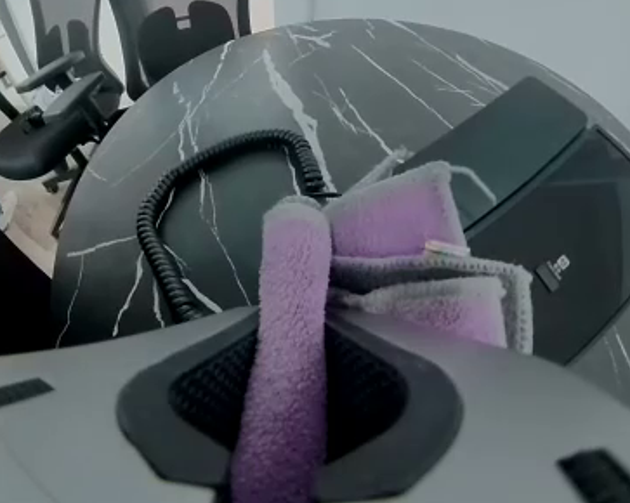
**How far from the marble counter at (252,77) is the surface at (386,28), in centimeters? Digits only.**
31.8

**When you look at this picture and think about how far things are from the camera, which would you say is nearer, the marble counter at (252,77) or the surface at (249,283)?**
surface at (249,283)

**What is the distance between the camera and the surface at (196,84), in centimeters? Digits only.**
26.0

**How far is the surface at (287,52) from where the picture was taken, in centimeters? Digits only.**
30.5

**Which one is closer up, the surface at (386,28) or the surface at (252,136)?**
surface at (252,136)

**I'd like the distance from the camera to the surface at (252,271). [centimeters] Digits only.**
16.1

**The surface at (342,278) is how far from the camera, in centimeters? Digits only.**
11.5

